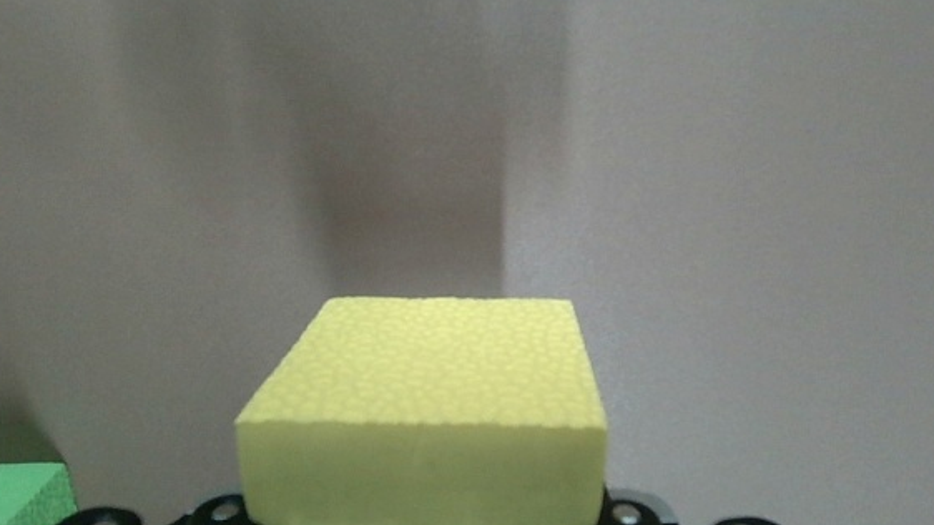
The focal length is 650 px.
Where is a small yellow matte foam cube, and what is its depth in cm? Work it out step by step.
Pixel: (422, 441)
Edge pixels: (240, 460), (604, 460)
Apparent size = 604 − 240 = 364 px
Actual size ≈ 5.9 cm
Distance from the camera = focal length × actual size / apparent size = 650 × 5.9 / 364 = 10.5 cm
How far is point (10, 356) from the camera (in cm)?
23.6
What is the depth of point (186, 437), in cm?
24.7
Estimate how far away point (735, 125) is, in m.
0.221
